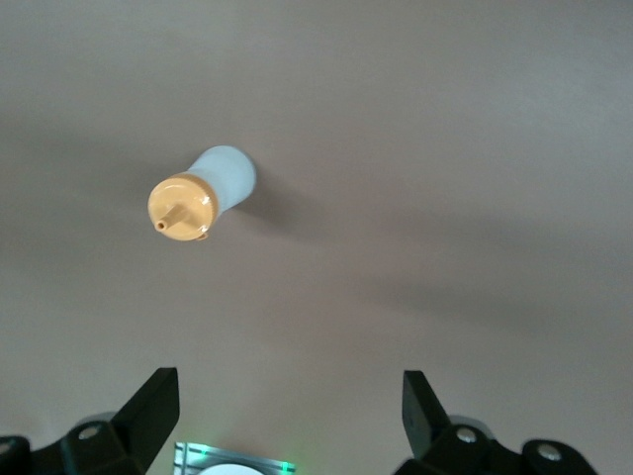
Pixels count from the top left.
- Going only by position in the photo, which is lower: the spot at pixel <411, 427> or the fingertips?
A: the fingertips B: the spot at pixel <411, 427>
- B: the spot at pixel <411, 427>
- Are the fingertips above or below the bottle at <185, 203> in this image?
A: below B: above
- A: below
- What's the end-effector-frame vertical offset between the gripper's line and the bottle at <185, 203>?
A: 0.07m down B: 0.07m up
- B: 0.07m up
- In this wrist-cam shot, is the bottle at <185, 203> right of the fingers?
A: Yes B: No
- B: No
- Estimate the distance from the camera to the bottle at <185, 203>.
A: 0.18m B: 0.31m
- B: 0.31m
